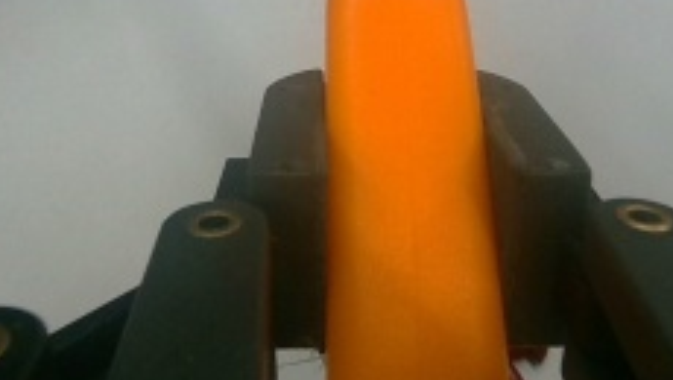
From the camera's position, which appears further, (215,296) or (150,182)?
(150,182)

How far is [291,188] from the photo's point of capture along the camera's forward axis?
0.076 metres

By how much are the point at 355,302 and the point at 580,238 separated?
28 mm

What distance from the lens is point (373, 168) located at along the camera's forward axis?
0.254 ft

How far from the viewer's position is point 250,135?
22.8cm

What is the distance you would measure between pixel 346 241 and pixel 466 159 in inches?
0.71

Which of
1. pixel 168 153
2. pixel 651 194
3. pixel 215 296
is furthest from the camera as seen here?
pixel 168 153

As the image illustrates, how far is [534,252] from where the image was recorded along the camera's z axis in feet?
0.254

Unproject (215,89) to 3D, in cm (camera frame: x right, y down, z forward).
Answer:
(-4.6, -3.8, 23.9)

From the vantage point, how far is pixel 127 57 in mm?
250

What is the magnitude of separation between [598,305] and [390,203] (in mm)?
26

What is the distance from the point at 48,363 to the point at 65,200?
0.175m

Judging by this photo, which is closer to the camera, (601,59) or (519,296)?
(519,296)

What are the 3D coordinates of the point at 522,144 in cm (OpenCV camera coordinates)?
(2.3, -0.6, 7.9)

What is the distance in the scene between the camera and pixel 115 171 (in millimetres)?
227

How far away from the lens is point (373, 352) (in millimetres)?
77

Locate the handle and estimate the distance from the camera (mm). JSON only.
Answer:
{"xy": [399, 1], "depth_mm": 75}

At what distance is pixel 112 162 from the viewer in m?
0.229
